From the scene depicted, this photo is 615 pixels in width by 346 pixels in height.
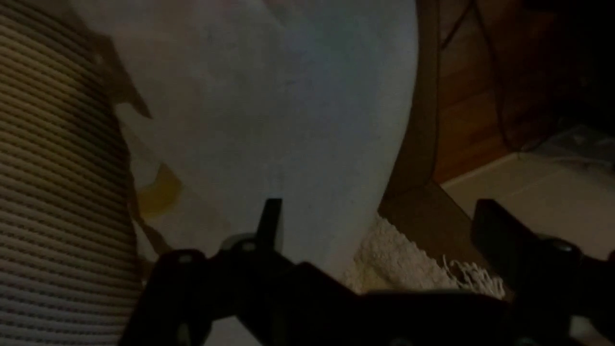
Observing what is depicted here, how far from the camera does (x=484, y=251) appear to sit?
15.0 centimetres

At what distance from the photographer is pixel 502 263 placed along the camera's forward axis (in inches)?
5.36

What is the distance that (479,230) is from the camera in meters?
0.155

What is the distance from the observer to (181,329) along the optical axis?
81mm
